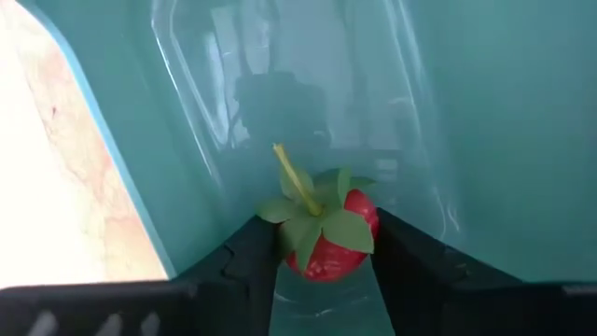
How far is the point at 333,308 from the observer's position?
11.3cm

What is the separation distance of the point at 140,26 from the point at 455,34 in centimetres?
9.5

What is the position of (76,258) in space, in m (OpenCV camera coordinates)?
(-0.078, 0.030, 0.105)

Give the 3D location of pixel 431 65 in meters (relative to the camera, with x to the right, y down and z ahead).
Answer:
(0.042, -0.034, 0.096)

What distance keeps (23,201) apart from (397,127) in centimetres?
12.7

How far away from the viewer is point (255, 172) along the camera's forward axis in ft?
0.33

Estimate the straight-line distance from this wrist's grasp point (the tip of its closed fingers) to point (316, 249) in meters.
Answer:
0.03

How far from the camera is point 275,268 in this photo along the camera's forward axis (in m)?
0.09

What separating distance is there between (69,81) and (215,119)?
0.154ft

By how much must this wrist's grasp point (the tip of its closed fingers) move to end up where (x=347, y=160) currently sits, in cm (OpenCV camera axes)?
(0.5, -2.3, -0.8)

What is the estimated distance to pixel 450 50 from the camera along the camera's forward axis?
0.306ft

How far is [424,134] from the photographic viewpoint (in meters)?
0.10

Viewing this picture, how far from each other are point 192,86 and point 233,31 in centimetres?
2.1

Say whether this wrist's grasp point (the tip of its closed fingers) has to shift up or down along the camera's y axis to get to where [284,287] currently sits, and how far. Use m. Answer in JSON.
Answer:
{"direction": "down", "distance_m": 0.023}

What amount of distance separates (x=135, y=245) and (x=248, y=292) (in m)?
0.07

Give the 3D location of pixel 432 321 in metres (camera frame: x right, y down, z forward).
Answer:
(0.029, 0.033, 0.065)

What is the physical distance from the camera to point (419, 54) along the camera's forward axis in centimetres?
9.6

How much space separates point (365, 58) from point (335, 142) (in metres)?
0.03

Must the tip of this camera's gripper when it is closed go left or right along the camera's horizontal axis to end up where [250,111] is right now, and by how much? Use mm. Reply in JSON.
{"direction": "left", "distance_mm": 26}

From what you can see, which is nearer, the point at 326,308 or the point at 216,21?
the point at 216,21

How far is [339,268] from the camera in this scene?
3.33 inches

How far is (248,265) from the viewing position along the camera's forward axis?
0.211 feet

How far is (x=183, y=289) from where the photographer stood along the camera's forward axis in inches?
1.36

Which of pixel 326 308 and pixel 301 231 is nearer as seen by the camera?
pixel 301 231
